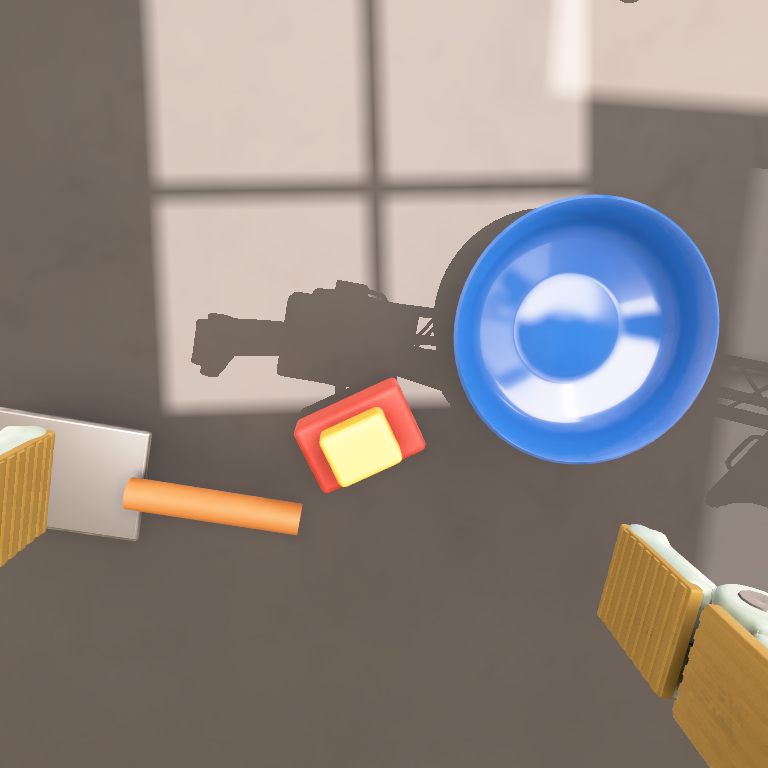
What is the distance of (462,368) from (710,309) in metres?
0.118

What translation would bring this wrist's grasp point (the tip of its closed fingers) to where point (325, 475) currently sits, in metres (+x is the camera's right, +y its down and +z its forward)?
(-0.014, 0.000, 0.108)

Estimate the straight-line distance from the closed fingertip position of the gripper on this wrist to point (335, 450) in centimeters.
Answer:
8.9

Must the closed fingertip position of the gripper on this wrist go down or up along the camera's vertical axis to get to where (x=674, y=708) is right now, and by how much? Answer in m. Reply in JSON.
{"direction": "down", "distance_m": 0.037}

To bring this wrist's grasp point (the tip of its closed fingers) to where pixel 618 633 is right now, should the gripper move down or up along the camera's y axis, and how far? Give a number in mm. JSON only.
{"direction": "down", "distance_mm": 31}

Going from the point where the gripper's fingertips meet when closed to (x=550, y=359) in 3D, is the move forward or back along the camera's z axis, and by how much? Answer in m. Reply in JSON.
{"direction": "forward", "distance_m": 0.121}

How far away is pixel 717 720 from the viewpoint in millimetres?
145

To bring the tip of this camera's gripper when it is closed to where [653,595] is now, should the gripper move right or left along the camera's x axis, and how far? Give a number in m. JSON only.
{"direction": "right", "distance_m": 0.089}

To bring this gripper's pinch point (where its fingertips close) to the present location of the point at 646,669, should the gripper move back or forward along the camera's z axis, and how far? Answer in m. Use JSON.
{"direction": "back", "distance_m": 0.025}

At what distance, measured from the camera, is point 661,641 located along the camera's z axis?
0.562ft

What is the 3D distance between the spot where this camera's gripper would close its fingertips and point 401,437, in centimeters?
11.0

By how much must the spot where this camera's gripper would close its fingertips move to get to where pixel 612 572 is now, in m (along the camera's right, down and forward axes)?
(0.087, 0.015, 0.002)

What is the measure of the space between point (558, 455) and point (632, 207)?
118 mm

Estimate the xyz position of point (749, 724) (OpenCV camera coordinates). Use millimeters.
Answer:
(78, 72, 135)

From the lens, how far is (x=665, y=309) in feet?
1.025

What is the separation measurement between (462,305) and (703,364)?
0.119 meters

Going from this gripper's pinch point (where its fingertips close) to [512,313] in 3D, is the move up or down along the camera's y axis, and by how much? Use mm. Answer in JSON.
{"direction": "up", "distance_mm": 80}

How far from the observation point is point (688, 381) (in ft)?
0.993

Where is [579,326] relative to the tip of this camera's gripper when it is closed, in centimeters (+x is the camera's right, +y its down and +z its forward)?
(11.2, -7.3, 11.8)

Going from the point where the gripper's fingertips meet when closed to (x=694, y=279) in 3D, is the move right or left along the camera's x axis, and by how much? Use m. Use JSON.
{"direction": "right", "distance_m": 0.158}
